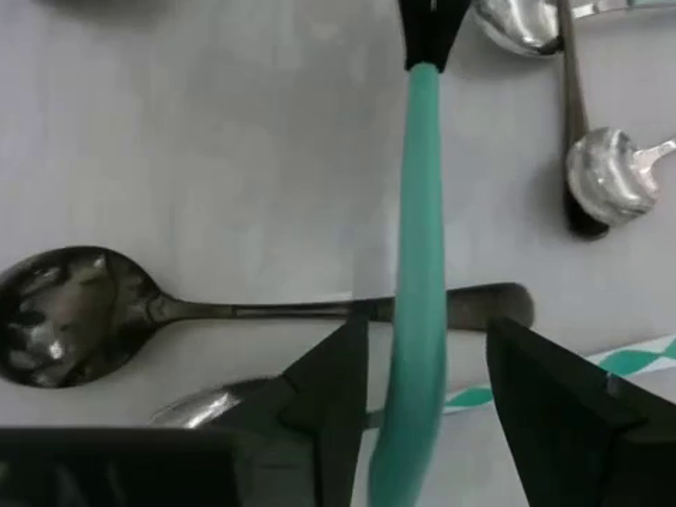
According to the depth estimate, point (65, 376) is 5.1 in from the camera.
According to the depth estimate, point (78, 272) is 5.5 in from the camera.
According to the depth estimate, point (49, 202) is 6.0 in from the camera.
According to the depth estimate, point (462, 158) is 6.5 in from the camera.
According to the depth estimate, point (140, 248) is 5.9 in from the camera.
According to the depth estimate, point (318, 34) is 6.9 in from the camera.
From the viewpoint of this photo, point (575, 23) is 7.3 in away.
